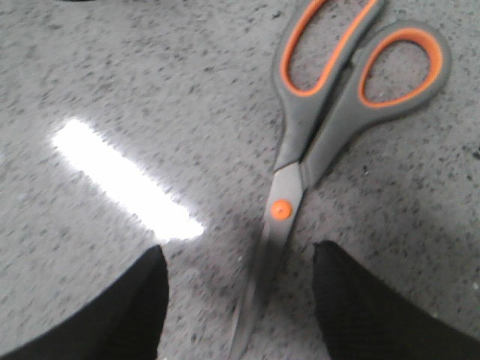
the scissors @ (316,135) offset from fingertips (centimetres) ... 3.6 right, 2.5 up and 7.5 forward
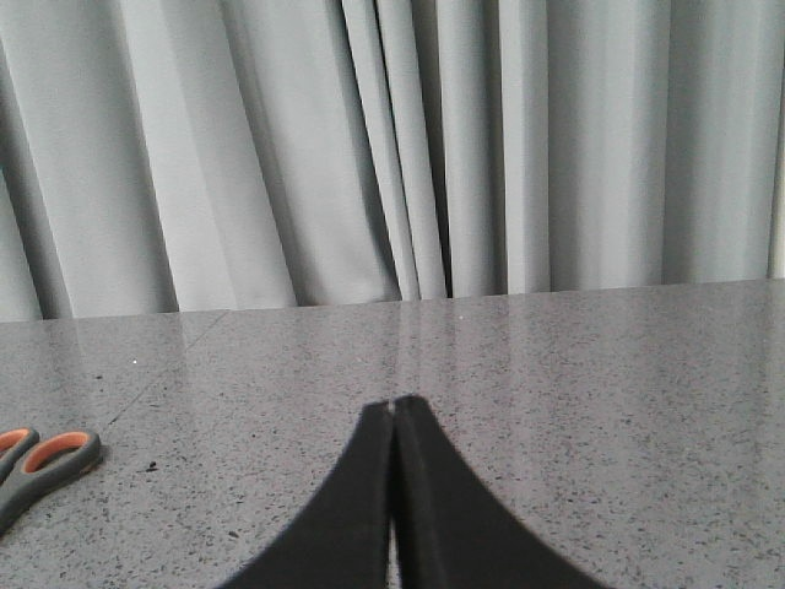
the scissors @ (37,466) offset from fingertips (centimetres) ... 21.0 left, 15.7 down and 20.1 forward
